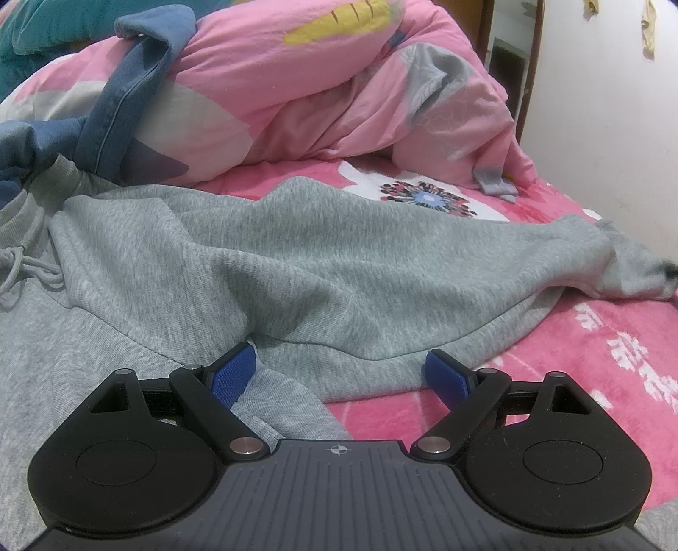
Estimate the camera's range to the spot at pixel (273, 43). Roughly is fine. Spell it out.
twenty-six centimetres
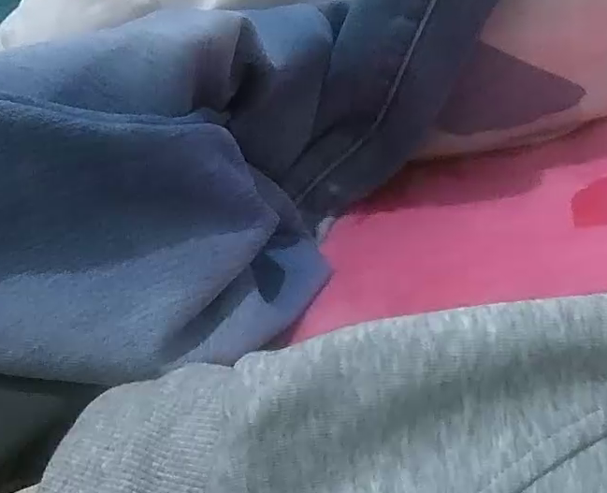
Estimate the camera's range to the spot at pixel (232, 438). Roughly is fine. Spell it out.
fifteen centimetres
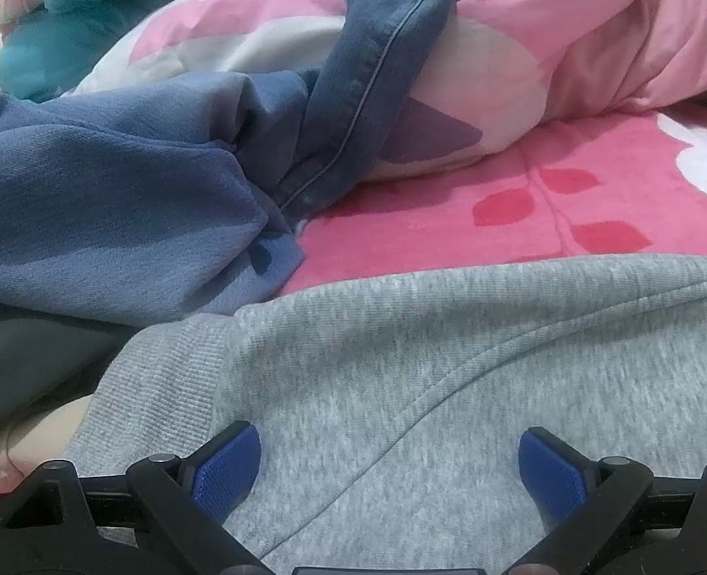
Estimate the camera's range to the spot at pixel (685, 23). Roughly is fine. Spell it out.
thirty-six centimetres
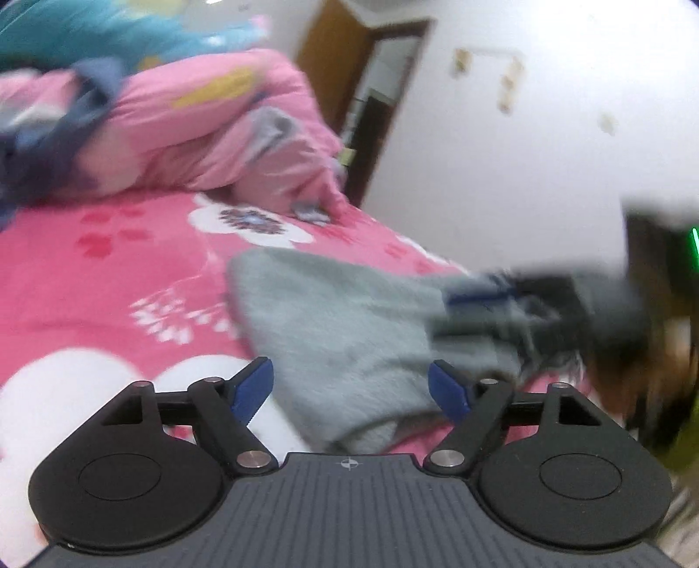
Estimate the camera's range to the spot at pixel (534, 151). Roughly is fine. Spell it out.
one hundred thirty-nine centimetres
